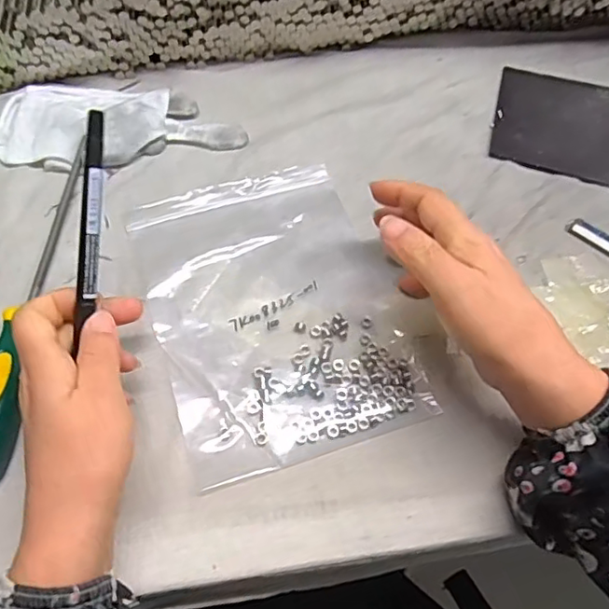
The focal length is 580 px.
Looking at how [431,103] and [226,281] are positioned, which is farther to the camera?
[431,103]

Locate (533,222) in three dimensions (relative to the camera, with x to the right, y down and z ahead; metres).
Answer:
(0.161, -0.057, 0.421)

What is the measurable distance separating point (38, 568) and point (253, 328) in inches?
7.22

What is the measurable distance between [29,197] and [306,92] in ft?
0.736

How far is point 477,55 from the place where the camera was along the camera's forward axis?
1.621 feet

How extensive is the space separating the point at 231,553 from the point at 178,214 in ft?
0.738

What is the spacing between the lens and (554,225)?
421mm

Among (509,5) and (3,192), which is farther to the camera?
(509,5)

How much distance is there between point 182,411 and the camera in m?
0.338

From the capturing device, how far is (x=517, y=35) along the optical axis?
0.505m

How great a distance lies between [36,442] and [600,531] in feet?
0.901

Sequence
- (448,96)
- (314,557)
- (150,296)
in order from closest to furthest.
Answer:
(314,557), (150,296), (448,96)

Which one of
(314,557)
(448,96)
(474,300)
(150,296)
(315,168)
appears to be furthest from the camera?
(448,96)

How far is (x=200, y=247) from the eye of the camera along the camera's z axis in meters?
0.394

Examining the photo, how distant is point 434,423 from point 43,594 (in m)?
0.224

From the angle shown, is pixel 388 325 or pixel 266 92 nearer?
pixel 388 325

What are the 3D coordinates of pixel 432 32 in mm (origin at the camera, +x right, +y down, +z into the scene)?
(106, -228, 502)

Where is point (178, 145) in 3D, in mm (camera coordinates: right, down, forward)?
(-95, -118, 435)

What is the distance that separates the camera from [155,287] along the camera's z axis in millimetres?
374

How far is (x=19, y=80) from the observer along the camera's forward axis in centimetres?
43.6

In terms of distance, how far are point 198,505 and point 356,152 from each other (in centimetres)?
27.6

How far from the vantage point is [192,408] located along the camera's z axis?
341 mm

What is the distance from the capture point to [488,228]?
0.424 metres
